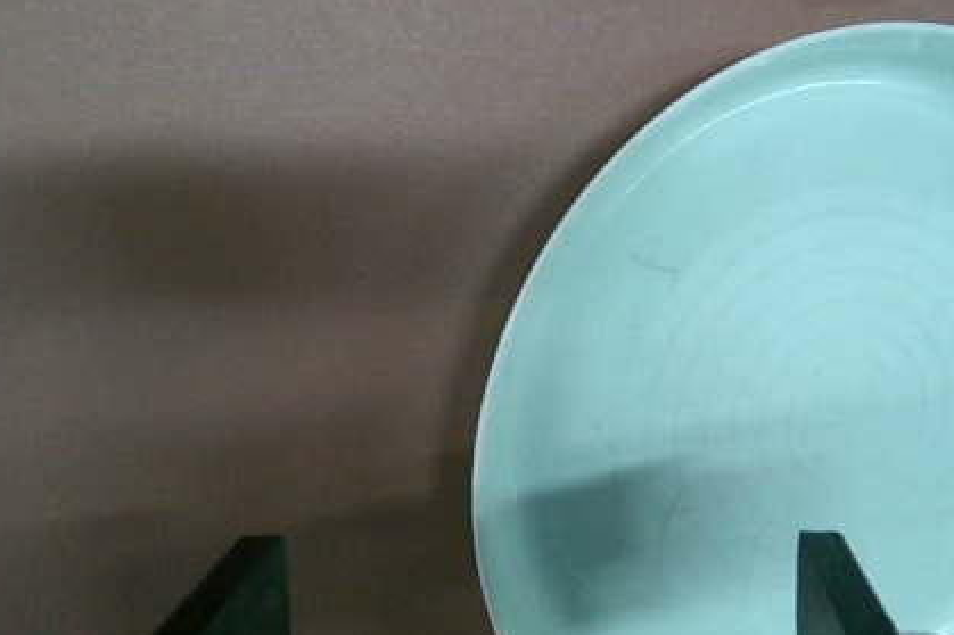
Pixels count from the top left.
Query: Looking down the gripper's axis, how far ahead of the tips is the green plate at (x=870, y=297)?
A: 4.6 centimeters
B: 7.4 centimeters
Result: A
Query: As seen by the hand camera, should the hand move up or down to line up on the green plate at (x=870, y=297)?
A: up
B: down
Result: A
Query: how much left or right till im lined up with the green plate at (x=870, y=297)
A: left by 7.4 centimeters
B: right by 7.4 centimeters
Result: B
